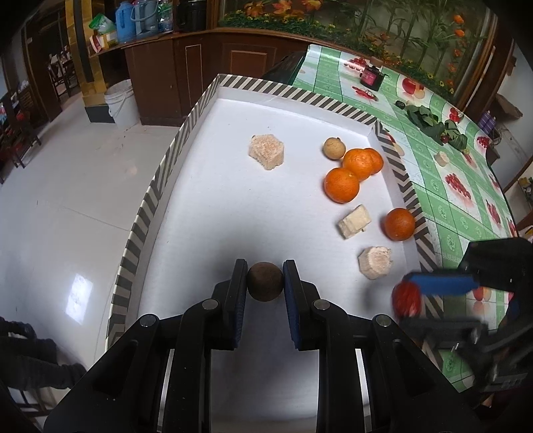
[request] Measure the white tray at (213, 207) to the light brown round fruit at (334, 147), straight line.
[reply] 13.4 cm.
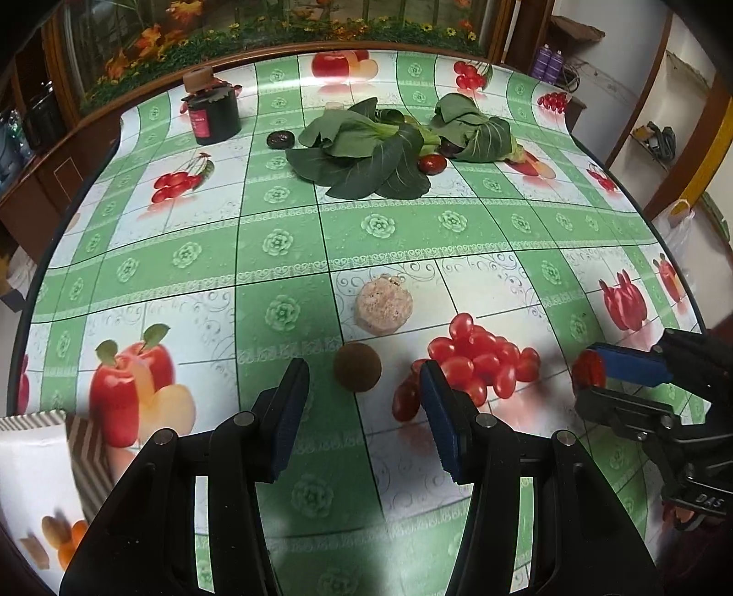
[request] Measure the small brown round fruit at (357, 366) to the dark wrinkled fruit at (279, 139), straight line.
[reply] 21.9 cm.
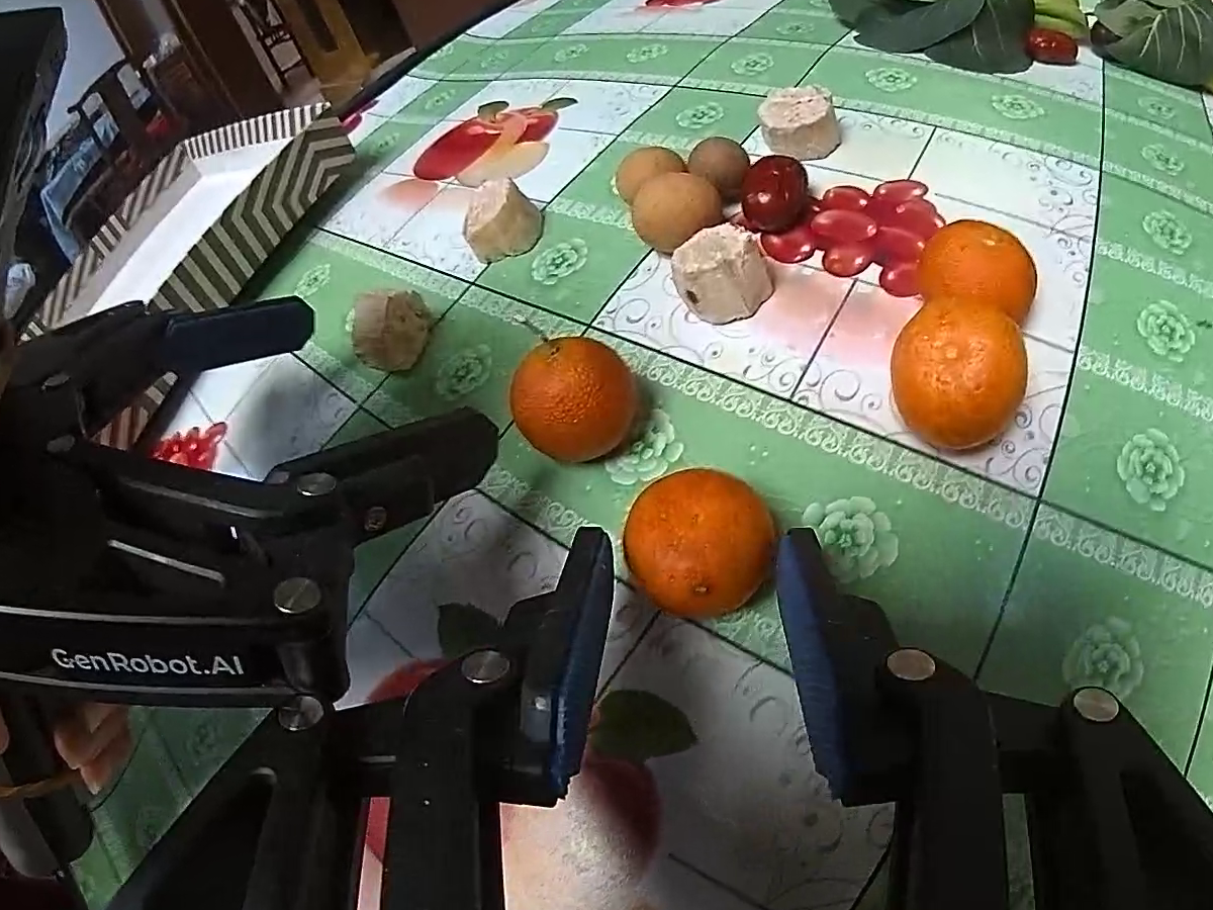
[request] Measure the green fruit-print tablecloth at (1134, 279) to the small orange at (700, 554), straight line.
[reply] 15.7 cm.
